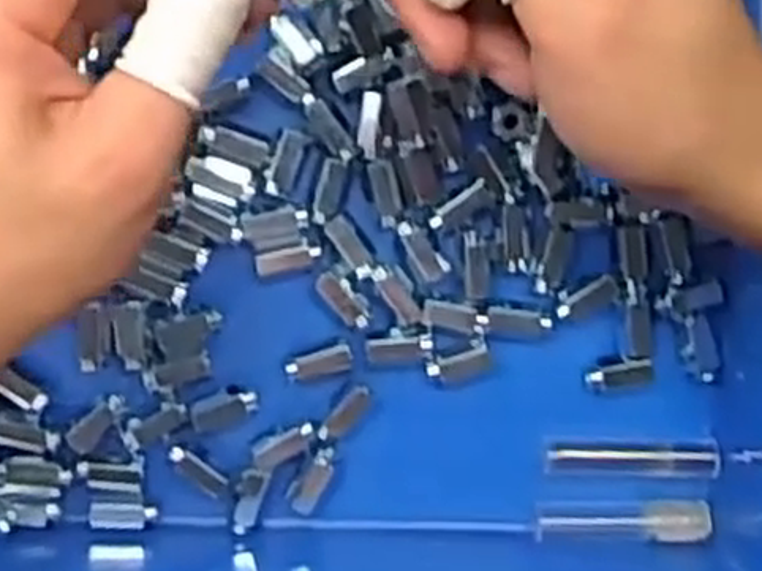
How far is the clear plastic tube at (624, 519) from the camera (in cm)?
40.4
